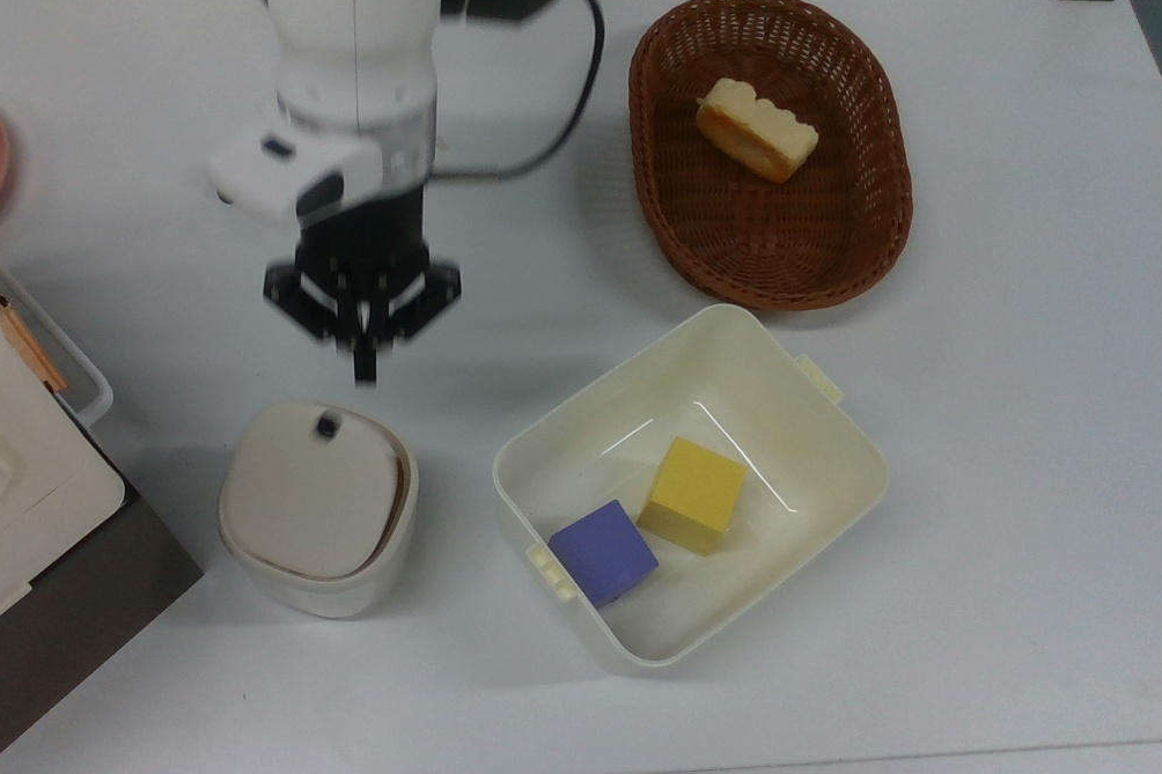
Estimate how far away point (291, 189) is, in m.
0.518
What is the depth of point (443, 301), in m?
0.656
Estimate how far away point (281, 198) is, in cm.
51.8
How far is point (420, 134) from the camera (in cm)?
55.2
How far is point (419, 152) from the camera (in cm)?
56.0
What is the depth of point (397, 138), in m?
0.542
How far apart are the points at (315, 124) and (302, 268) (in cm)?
12.3
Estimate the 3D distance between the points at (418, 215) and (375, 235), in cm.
3.3
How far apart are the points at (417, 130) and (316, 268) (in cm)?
12.8
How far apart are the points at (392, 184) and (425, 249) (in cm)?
9.3
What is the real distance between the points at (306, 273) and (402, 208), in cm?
8.6
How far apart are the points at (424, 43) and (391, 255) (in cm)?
13.0
